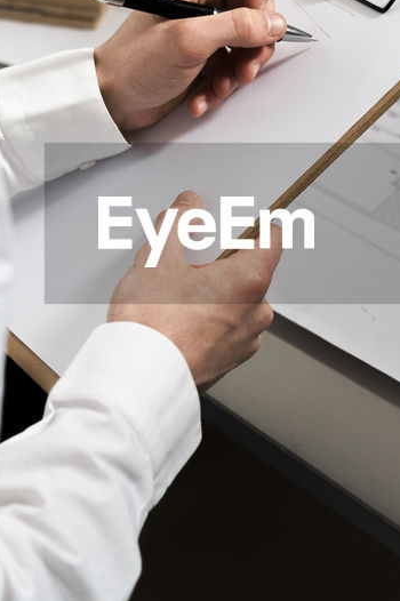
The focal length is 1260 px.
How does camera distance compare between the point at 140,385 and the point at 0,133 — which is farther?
the point at 0,133

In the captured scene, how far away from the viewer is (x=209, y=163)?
0.72 m

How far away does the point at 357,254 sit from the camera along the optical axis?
2.44 ft

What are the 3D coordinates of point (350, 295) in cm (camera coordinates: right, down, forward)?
(9, 0, 73)

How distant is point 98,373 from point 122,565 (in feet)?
0.29

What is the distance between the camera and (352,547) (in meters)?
1.30

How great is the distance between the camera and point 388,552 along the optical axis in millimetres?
1287

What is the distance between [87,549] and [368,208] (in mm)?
308

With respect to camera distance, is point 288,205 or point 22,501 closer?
point 22,501

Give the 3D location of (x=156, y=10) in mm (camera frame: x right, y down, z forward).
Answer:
(-26, -172, 738)

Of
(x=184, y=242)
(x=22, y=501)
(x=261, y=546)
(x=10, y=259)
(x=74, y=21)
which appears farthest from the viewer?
(x=261, y=546)

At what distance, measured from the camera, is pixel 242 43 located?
725 mm

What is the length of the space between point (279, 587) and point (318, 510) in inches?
3.7

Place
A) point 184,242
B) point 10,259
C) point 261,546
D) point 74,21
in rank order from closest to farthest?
point 10,259
point 184,242
point 74,21
point 261,546

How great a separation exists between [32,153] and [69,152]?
22 mm

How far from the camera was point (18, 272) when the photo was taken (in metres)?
0.71

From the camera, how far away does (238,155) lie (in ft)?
2.34

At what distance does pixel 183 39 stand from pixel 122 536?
11.4 inches

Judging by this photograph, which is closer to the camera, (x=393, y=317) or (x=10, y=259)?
(x=10, y=259)

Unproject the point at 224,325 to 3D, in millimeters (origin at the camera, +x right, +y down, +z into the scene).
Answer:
(12, 12, 640)

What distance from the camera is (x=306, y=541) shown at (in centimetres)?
130

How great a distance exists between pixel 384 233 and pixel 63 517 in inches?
11.4

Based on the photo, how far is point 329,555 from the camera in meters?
1.29
